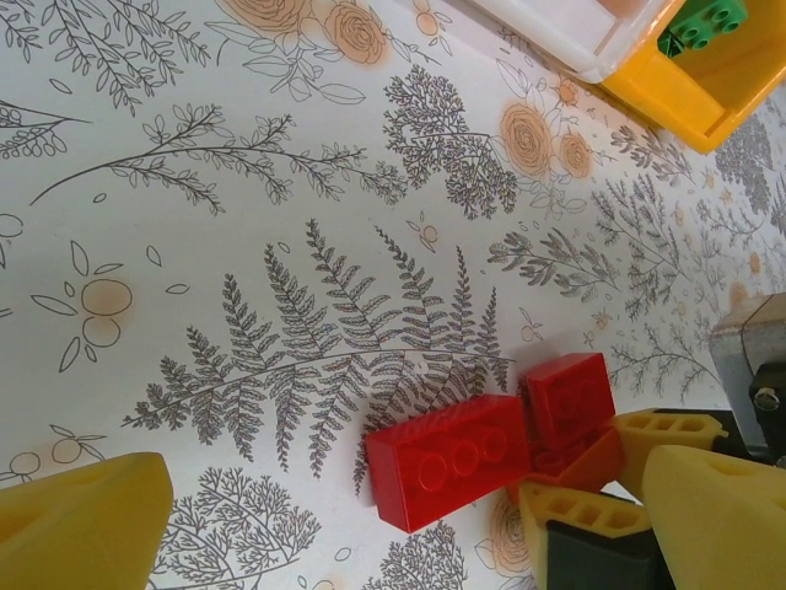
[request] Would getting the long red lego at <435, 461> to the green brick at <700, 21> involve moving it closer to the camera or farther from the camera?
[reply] farther
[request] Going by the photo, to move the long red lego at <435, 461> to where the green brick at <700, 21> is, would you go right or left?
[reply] right
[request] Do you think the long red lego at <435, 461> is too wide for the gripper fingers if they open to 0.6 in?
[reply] yes
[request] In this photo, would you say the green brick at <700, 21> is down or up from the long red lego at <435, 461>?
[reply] up
